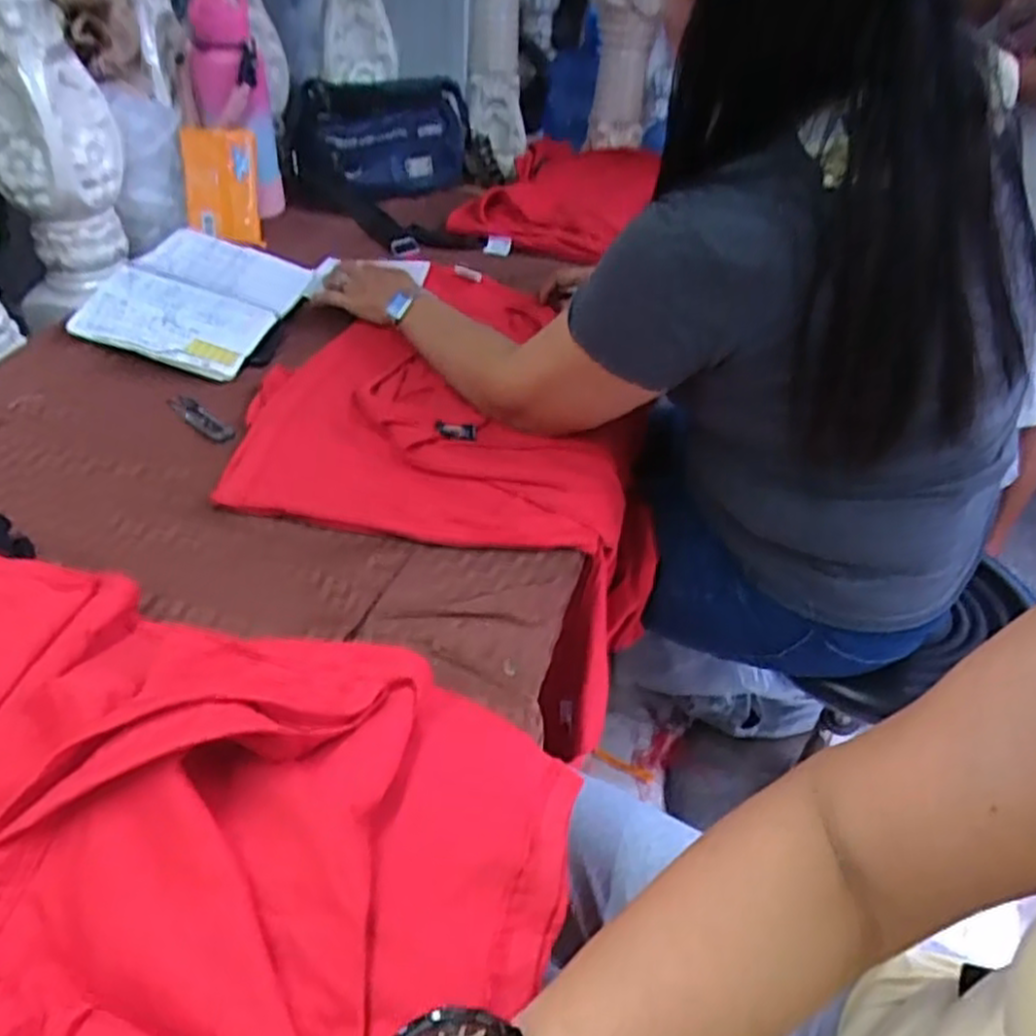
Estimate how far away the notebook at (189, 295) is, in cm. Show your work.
Endpoints: (65, 326), (312, 272)
True span ≈ 28.9 cm
Span in the image = √((312 − 65)² + (326 − 272)²) = 253 px
Focal length ≈ 780 px
Depth = focal length × true span ÷ span in the image = 780 × 28.9 ÷ 253 = 89.1 cm
